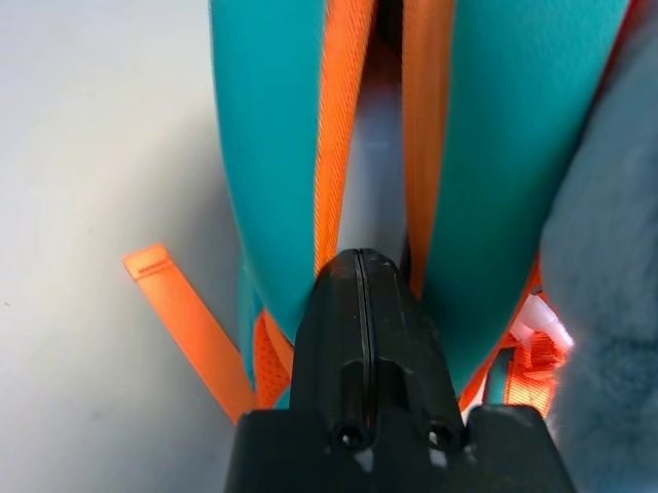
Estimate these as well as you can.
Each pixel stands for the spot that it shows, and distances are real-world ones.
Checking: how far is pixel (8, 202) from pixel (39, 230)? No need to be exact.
Somewhere around 3 centimeters.
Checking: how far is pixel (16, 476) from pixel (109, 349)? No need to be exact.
Somewhere around 6 centimeters.
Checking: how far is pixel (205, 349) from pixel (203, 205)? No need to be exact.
Somewhere around 11 centimeters.
